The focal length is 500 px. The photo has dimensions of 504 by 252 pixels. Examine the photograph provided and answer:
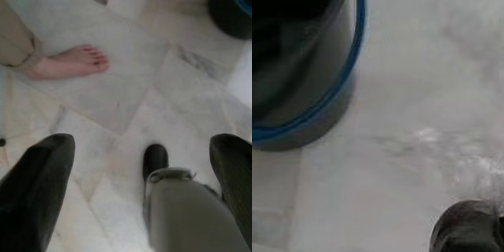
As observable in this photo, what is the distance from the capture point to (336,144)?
28.60 inches

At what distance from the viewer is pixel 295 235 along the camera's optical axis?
0.697 meters

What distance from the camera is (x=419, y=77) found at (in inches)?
29.32

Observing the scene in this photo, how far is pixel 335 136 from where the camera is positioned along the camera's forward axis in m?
0.731

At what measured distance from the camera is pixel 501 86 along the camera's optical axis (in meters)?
0.737

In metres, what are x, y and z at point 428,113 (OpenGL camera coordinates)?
(0.074, 0.017, -0.730)

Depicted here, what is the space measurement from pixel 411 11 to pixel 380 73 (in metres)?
0.108

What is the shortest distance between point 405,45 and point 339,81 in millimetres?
221

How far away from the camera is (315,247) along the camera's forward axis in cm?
68.9

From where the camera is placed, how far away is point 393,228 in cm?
68.8

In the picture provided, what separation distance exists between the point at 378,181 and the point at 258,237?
0.598ft

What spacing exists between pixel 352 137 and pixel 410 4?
220 millimetres

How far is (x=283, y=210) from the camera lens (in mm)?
707

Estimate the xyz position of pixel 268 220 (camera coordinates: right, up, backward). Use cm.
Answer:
(-15.2, -13.3, -70.5)

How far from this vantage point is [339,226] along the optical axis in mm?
695

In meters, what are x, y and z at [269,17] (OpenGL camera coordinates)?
(-0.153, 0.152, -0.753)
